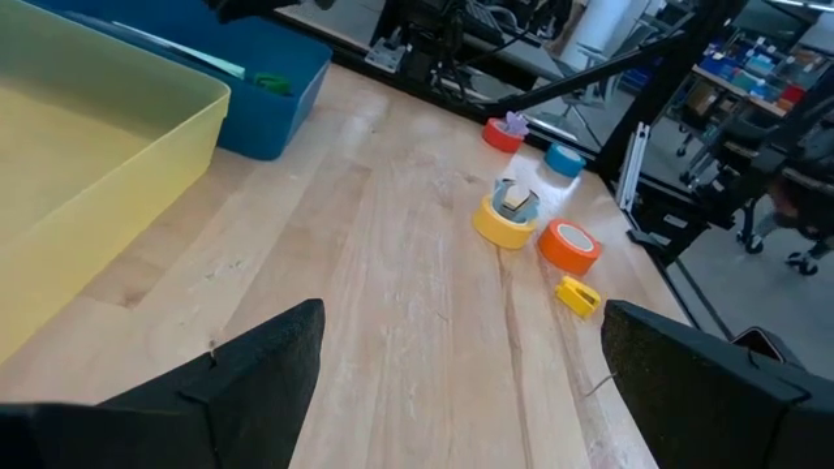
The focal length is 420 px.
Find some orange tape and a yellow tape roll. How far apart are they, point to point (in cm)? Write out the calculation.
Orange tape: at (568, 246), depth ≈ 42.5 cm
Yellow tape roll: at (504, 233), depth ≈ 41.4 cm
Difference across the image ≈ 6.8 cm
Depth difference = 42.5 - 41.4 = 1.1 cm
Total distance = √(difference across the image² + depth difference²) = √(6.8² + 1.1²) = 6.9 cm
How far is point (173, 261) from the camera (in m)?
0.258
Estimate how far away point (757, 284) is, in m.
2.880
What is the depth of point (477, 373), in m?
0.282
